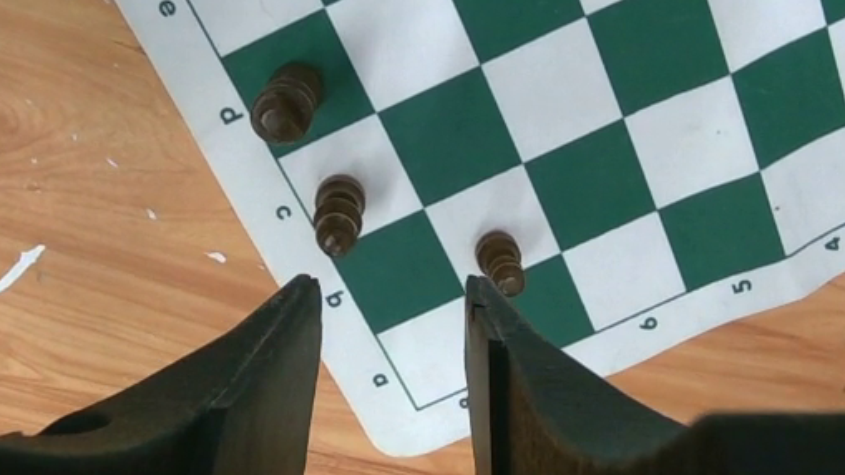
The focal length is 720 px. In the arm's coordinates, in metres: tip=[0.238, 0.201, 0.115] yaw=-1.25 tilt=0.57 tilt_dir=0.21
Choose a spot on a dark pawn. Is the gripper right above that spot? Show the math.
Dark pawn: pixel (288, 102)
Going straight down, the gripper lands at: (382, 171)
Error right in the picture ~ -0.025 m
Error up in the picture ~ 0.033 m
Picture right, in the arm's axes = (cos(yaw), sin(yaw)) = (cos(-1.25), sin(-1.25)) = (0.315, -0.949)
Picture up, in the arm's axes = (-sin(yaw), cos(yaw)) = (0.949, 0.315)
Move = error right * picture right + error up * picture up = -0.025 * (0.315, -0.949) + 0.033 * (0.949, 0.315) = (0.023, 0.034) m
Goal = tip + move = (0.238, 0.201) + (0.023, 0.034) = (0.261, 0.235) m
Distance to move = sqrt(0.023**2 + 0.034**2) = 0.041 m
Lined up (within 0.02 m)? 0.041 >= 0.02, so no
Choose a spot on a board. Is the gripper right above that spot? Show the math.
Board: pixel (630, 7)
Going straight down, the gripper lands at: (382, 171)
Error right in the picture ~ 0.080 m
Error up in the picture ~ 0.054 m
Picture right, in the arm's axes = (cos(yaw), sin(yaw)) = (cos(-1.25), sin(-1.25)) = (0.315, -0.949)
Picture up, in the arm's axes = (-sin(yaw), cos(yaw)) = (0.949, 0.315)
Move = error right * picture right + error up * picture up = 0.080 * (0.315, -0.949) + 0.054 * (0.949, 0.315) = (0.076, -0.059) m
Goal = tip + move = (0.238, 0.201) + (0.076, -0.059) = (0.314, 0.142) m
Distance to move = sqrt(0.076**2 + (-0.059)**2) = 0.096 m
Lined up (within 0.02 m)? 0.096 >= 0.02, so no
